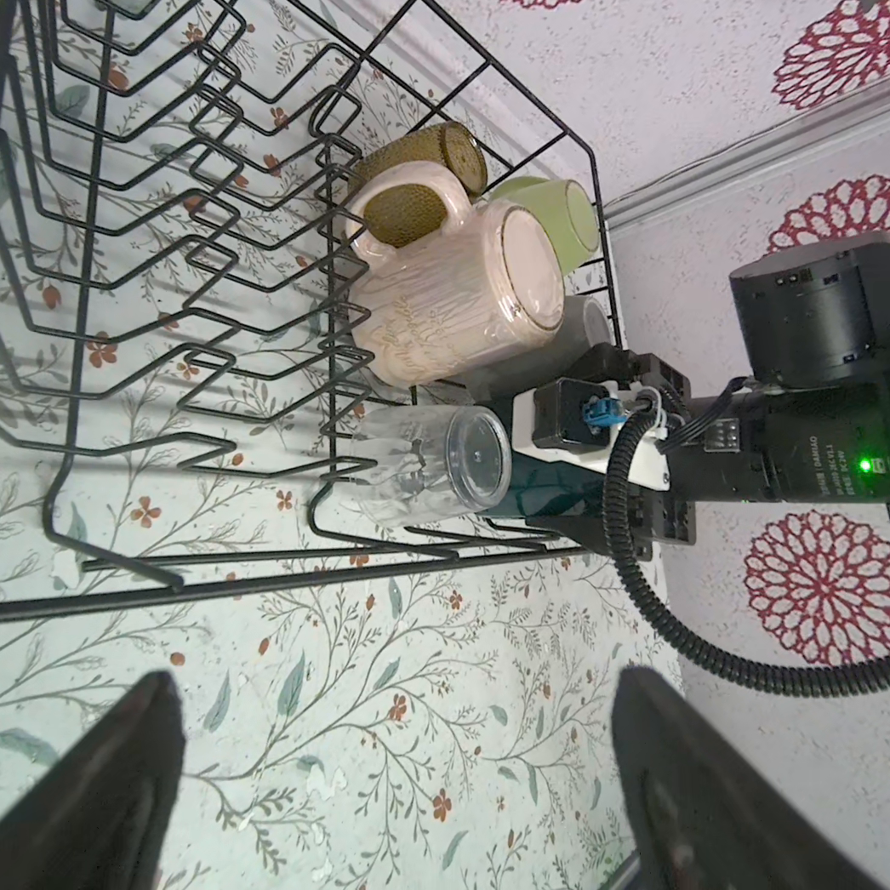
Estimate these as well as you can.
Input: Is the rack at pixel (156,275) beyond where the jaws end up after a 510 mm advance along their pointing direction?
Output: no
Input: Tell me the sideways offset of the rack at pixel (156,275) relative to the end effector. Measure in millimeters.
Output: About 135 mm to the left.
